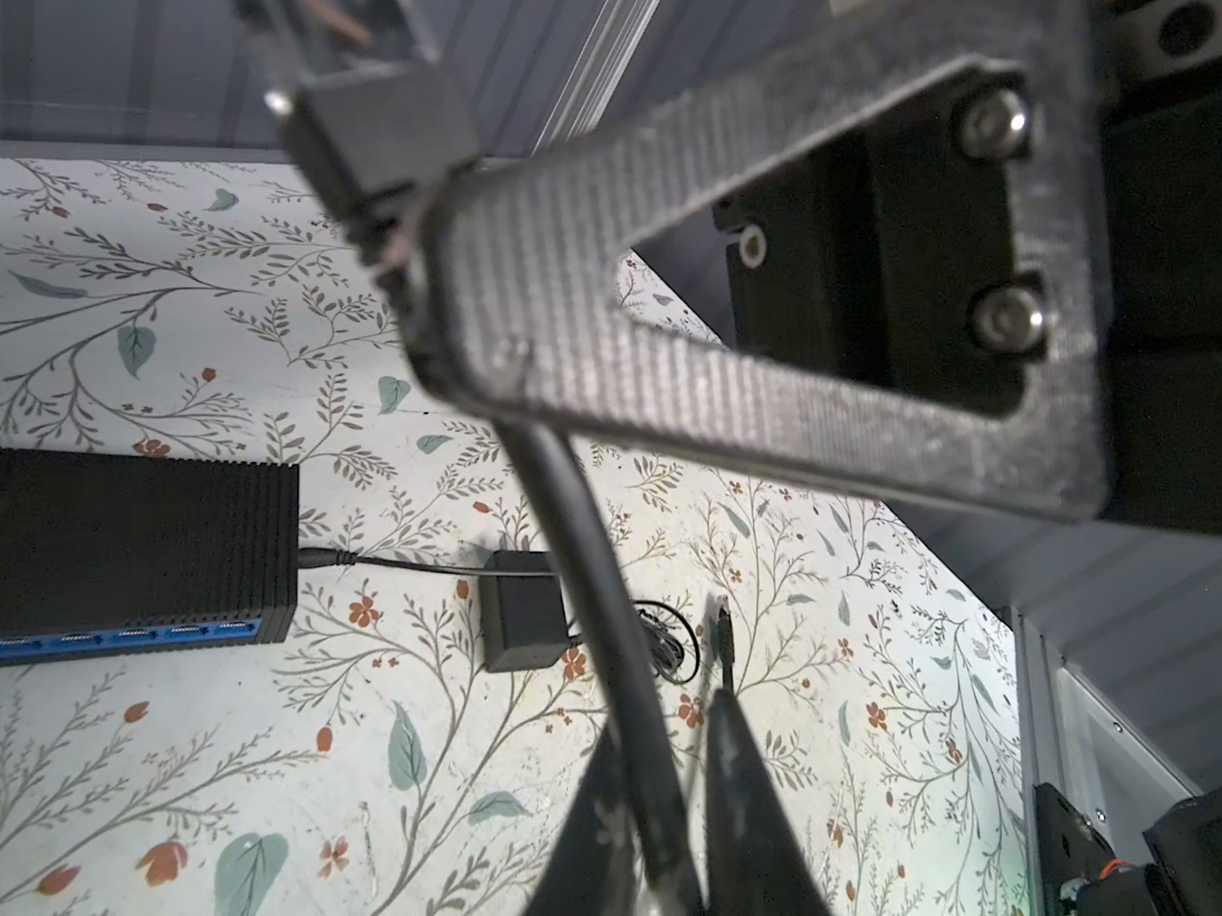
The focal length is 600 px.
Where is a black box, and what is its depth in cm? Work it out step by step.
Position in the image: (50, 534)
Endpoints: (71, 452), (71, 658)
Span in the image = 658 - 452 = 206 px
Actual span: about 6.9 cm
Distance = focal length * actual span / span in the image = 600 * 6.9 / 206 = 20.1 cm
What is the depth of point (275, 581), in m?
0.236
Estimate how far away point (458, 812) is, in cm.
24.4
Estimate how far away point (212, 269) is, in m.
0.347
